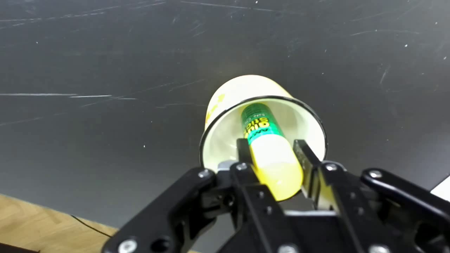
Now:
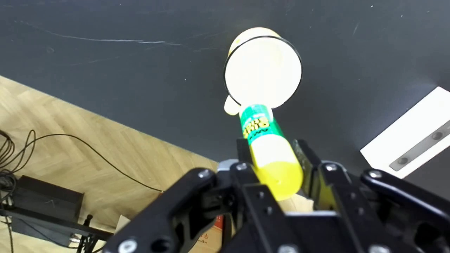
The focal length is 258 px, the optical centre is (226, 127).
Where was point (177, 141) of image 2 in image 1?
hidden
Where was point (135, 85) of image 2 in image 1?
[69, 156]
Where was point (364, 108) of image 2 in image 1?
hidden
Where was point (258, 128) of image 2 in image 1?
moved
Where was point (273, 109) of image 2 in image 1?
hidden
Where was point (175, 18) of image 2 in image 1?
[125, 63]
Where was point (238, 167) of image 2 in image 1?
on the gripper
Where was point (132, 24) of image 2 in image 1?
[59, 71]
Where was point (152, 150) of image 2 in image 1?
hidden
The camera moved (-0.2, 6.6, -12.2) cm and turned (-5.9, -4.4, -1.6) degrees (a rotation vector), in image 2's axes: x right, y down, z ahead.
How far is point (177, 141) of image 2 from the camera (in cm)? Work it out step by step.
Same point in image 1: hidden, so can't triangulate
Depth by eye ≈ 47.0 cm
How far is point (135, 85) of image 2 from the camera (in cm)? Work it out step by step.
Same point in image 1: (69, 156)
Lens distortion: small
Without the rotation = (69, 156) rotated by (5.9, 4.4, 1.6) degrees = (95, 125)
Shift in x = 95 - 135 = -40 px
Pixels from centre = 95 - 226 = -131 px
Depth = (focal length * move right - pixels from centre * move ahead) / shift = (258 * (-0.2) - (-131) * (-12.2)) / (-40) = (-51.6 - 1598.2) / (-40) = -1649.8 / (-40) = 41.2 cm
